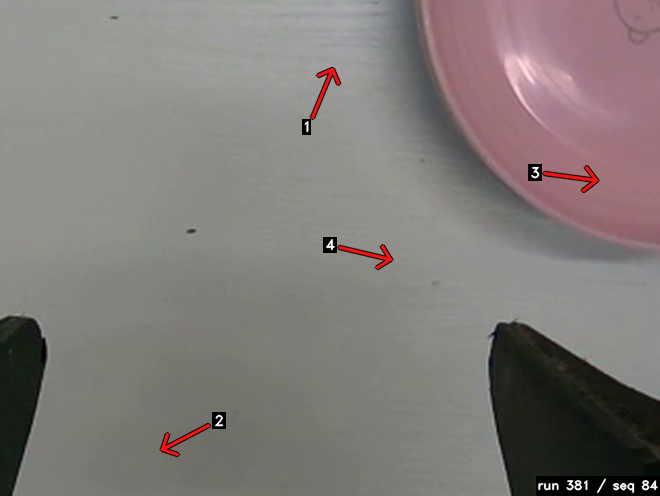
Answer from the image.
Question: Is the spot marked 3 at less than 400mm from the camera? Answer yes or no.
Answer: Yes.

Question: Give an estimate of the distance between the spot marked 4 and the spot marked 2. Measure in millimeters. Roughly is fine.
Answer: 137mm.

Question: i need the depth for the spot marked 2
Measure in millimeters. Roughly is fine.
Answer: 373mm.

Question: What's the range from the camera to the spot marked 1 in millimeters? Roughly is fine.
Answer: 343mm.

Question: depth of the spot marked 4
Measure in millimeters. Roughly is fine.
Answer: 358mm.

